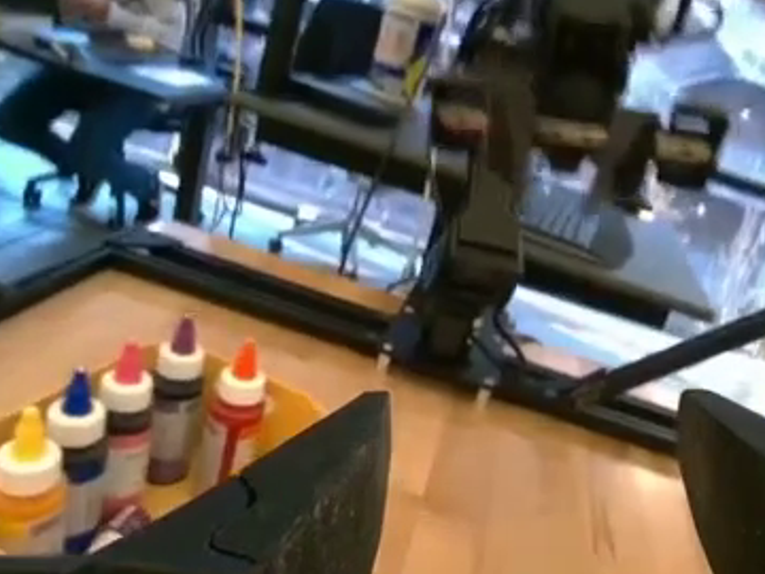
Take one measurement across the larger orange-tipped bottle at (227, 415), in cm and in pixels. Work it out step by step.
Real span: about 3.4 cm
Endpoints: (206, 412), (260, 421)
Span in the image = sqrt((260 - 206)^2 + (421 - 412)^2) = 55 px
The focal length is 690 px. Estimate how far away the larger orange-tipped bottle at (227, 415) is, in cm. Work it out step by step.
Depth = focal length * real span / span in the image = 690 * 3.4 / 55 = 42.7 cm
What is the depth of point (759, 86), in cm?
337.0
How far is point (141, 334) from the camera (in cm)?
62.7
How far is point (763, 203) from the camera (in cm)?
359.3
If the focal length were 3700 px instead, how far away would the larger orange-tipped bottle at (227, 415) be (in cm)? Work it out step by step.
Depth = focal length * real span / span in the image = 3700 * 3.4 / 55 = 228.7 cm
